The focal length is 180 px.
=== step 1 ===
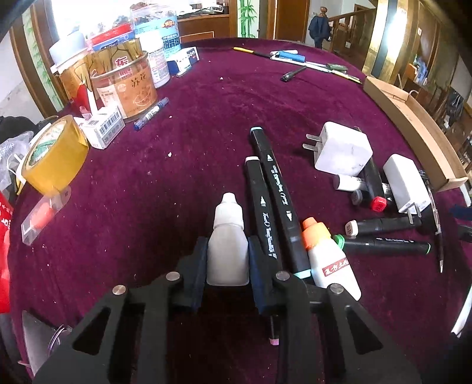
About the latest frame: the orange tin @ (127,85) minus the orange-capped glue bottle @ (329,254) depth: 0.070 meters
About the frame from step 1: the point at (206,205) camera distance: 0.144 meters
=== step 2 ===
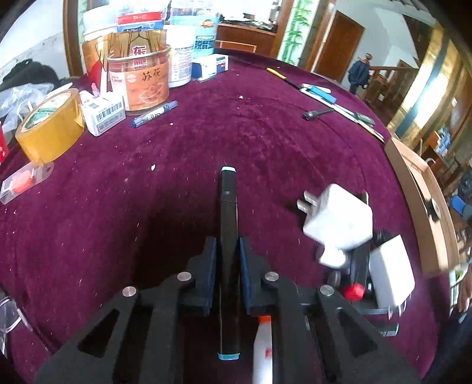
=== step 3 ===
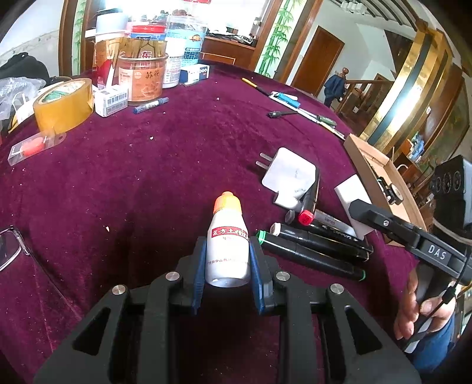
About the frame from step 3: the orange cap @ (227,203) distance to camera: 0.130 meters
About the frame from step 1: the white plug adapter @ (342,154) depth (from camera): 0.135 meters
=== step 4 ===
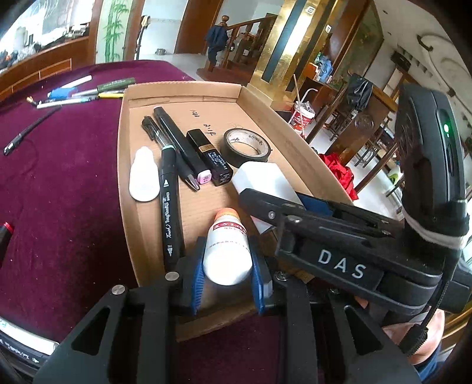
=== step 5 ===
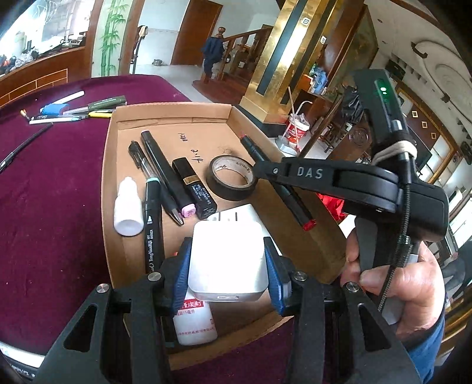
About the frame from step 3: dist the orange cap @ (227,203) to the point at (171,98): 0.257 meters
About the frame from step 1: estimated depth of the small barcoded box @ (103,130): 0.173 meters
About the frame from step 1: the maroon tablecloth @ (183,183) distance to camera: 0.156 meters
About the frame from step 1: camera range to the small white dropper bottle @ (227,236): 0.107 meters
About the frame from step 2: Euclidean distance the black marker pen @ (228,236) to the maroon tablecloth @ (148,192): 0.076 meters
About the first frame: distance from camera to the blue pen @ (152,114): 0.209 meters
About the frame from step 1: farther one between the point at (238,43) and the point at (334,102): the point at (238,43)
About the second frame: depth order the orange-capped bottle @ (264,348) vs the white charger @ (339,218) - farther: the white charger
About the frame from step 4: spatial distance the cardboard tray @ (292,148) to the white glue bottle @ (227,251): 0.186 meters
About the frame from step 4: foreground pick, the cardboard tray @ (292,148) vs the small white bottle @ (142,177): the small white bottle
